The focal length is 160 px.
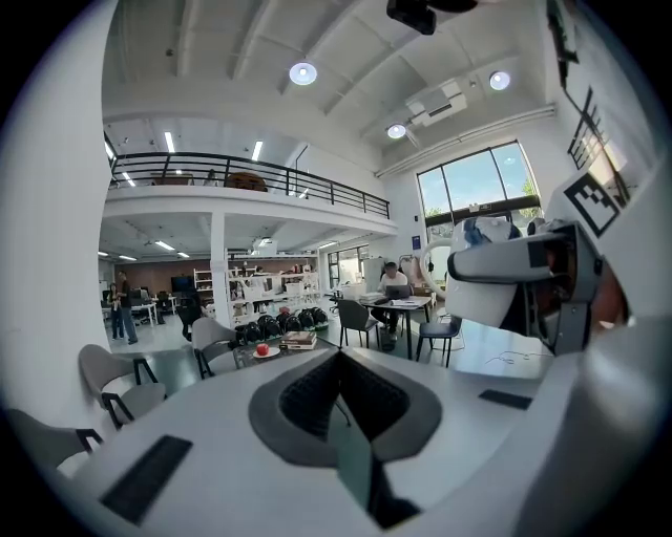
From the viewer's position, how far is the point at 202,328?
1141 mm

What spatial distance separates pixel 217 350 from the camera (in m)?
2.052

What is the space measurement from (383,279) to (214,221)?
3.119m

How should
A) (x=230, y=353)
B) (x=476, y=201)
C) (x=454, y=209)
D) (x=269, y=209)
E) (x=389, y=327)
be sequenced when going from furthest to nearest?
(x=454, y=209) → (x=476, y=201) → (x=269, y=209) → (x=389, y=327) → (x=230, y=353)

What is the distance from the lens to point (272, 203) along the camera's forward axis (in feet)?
9.669

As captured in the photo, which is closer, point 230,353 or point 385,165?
point 230,353

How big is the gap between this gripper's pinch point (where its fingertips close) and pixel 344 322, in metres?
1.976

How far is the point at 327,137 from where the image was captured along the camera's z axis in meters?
3.980

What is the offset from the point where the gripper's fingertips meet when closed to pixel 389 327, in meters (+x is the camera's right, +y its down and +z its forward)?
(0.900, 0.942, 2.334)

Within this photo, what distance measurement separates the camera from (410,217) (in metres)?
4.935

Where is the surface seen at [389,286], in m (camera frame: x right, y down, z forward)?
(0.718, 0.250, 1.994)

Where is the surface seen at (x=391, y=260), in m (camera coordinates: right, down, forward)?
(2.068, -0.261, 5.537)

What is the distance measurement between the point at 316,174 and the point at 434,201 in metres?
3.782

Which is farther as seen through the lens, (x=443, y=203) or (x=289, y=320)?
(x=443, y=203)

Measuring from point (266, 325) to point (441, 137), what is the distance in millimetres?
6501

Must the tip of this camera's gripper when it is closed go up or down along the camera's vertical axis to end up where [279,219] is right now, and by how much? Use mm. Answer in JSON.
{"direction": "up", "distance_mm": 1074}

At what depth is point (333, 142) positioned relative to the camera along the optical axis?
13.514ft

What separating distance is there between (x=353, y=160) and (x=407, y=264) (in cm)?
388.4

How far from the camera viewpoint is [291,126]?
11.192 feet

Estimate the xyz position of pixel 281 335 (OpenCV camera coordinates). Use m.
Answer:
(-0.888, 1.151, 2.505)

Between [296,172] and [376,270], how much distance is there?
4.008 m

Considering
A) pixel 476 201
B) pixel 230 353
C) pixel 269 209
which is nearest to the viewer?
pixel 230 353

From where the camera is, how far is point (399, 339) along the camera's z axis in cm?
232.6

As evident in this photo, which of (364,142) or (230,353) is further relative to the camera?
(364,142)

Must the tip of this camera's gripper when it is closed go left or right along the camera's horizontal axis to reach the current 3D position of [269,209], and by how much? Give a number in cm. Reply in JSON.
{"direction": "left", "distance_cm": 129.8}

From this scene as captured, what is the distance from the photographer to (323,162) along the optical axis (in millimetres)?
4139

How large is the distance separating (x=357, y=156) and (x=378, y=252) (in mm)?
3539
